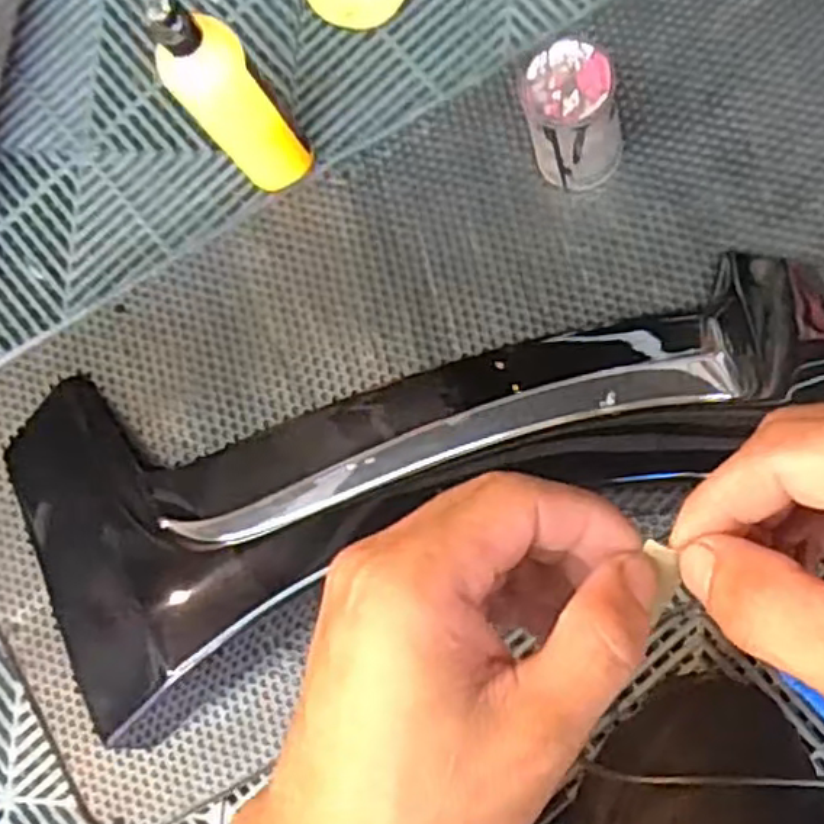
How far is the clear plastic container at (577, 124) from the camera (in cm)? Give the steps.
Edge pixels: (555, 41), (593, 190)
Actual size ≈ 12.5 cm
Size in the image = √((593 - 555)² + (190 - 41)²) = 154 px
Focal length ≈ 890 px
Distance from the camera = focal length · actual size / size in the image = 890 · 12.5 / 154 = 72.2 cm
